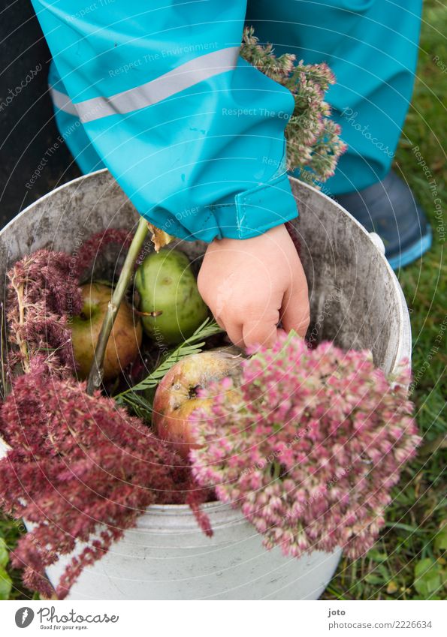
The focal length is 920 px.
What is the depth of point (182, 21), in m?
0.505
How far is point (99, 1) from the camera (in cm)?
51.0
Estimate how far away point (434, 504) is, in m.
0.681
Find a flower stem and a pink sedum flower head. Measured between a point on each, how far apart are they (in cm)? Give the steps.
Flower stem: at (116, 307), depth ~ 56.0 cm
Pink sedum flower head: at (308, 445), depth ~ 43.2 cm
Difference across the image ~ 12.5 cm
Depth difference = 56.0 - 43.2 = 12.8 cm
Distance = sqrt(difference across the image**2 + depth difference**2) = sqrt(12.5**2 + 12.8**2) = 17.9 cm
